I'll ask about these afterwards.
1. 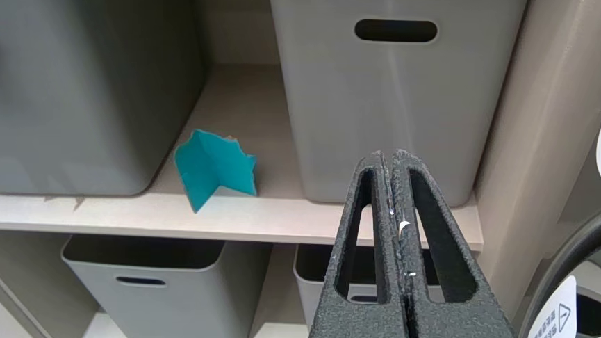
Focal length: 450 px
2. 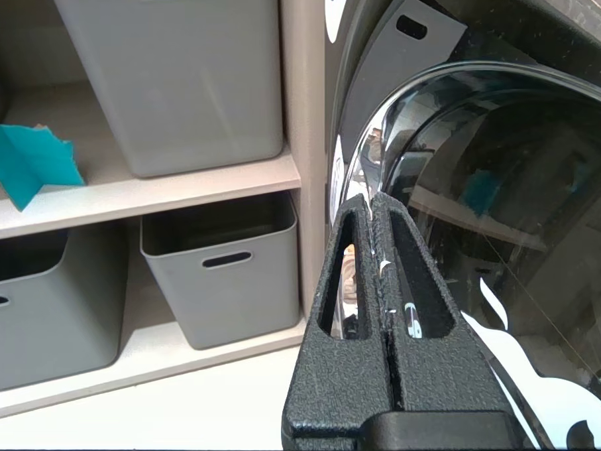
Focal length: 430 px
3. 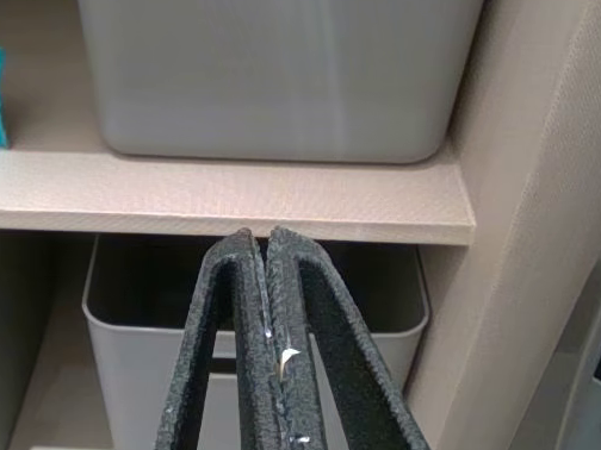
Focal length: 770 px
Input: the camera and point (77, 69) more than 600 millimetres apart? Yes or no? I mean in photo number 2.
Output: Yes.
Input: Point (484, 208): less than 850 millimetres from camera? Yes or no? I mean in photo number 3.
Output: Yes.
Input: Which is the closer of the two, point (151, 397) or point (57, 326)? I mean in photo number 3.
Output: Point (151, 397).
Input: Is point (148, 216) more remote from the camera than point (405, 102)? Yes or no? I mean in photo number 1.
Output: Yes.
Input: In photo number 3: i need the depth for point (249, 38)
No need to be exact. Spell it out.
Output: Four hundred sixty-four millimetres.
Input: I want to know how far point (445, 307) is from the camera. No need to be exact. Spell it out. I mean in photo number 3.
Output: Five hundred fifty-one millimetres.
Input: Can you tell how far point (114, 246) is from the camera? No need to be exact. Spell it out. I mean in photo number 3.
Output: Six hundred forty-four millimetres.
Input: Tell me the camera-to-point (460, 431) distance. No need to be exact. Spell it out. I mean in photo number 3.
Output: Five hundred thirty-four millimetres.
